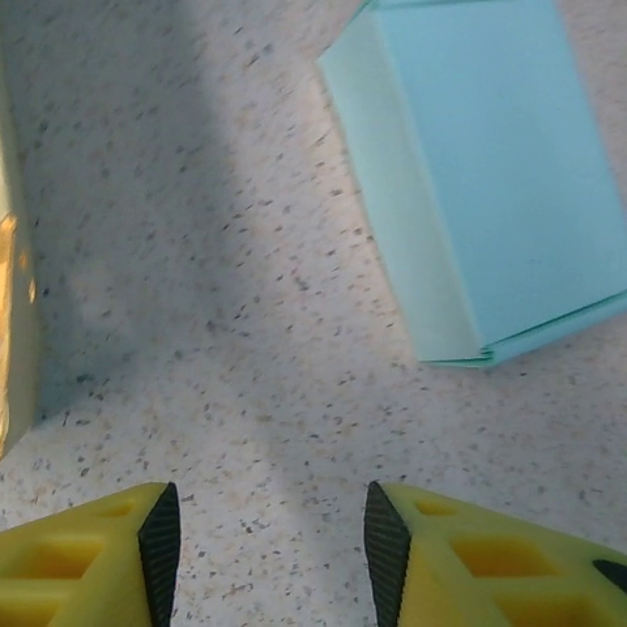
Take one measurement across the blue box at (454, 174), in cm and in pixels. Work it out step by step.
True size ~ 11.2 cm
Opposite edges: (364, 204), (598, 127)
Size in the image = sqrt((598 - 364)**2 + (204 - 127)**2) = 246 px
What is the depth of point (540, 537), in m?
0.07
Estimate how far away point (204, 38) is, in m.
0.22
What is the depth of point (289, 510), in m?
0.21
